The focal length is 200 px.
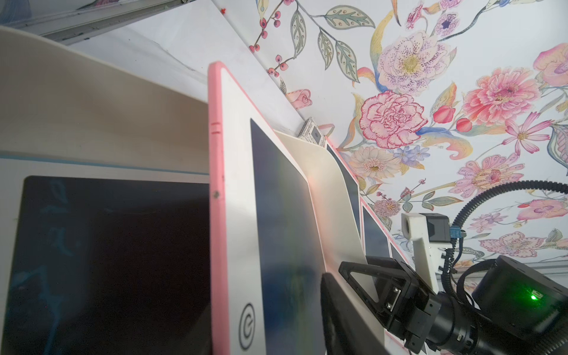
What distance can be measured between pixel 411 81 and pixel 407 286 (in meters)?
0.366

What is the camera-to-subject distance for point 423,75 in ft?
1.293

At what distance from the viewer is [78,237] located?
12.5 centimetres

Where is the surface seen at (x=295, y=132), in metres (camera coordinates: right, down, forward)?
(0.028, -0.080, 0.416)

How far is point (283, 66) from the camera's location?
0.438 m

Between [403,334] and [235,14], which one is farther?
[235,14]

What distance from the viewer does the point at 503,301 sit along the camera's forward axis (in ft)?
0.692

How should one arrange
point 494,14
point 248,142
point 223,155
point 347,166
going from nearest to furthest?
point 223,155, point 248,142, point 494,14, point 347,166

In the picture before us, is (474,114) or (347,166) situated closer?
(474,114)

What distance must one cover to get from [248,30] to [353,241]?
42.0cm

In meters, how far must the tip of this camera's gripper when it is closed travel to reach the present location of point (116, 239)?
0.124

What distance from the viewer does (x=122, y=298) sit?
0.434 feet

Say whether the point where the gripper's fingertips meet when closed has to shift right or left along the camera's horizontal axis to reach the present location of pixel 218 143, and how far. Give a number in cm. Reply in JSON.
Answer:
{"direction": "left", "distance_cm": 2.1}

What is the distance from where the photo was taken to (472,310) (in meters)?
0.227

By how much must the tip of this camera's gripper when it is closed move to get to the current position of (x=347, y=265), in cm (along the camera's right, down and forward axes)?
(8.6, 6.1, 16.2)

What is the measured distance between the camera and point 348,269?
0.258 metres

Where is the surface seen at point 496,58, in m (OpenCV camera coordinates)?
(0.383, -0.192, 0.353)

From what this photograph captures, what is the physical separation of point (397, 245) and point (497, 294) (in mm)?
513

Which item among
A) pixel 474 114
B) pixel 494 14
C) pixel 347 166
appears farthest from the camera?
pixel 347 166

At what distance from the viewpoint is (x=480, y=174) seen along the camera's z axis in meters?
0.511

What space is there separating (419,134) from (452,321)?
1.232ft

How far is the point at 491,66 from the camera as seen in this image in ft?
1.187

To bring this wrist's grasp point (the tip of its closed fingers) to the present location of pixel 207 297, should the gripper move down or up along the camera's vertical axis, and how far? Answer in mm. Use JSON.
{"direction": "down", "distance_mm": 51}

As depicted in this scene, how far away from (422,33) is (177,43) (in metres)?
0.403

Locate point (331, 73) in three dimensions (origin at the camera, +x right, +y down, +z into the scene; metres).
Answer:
(0.108, -0.201, 0.427)

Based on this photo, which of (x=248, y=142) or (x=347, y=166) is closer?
(x=248, y=142)

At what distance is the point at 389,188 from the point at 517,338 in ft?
1.387
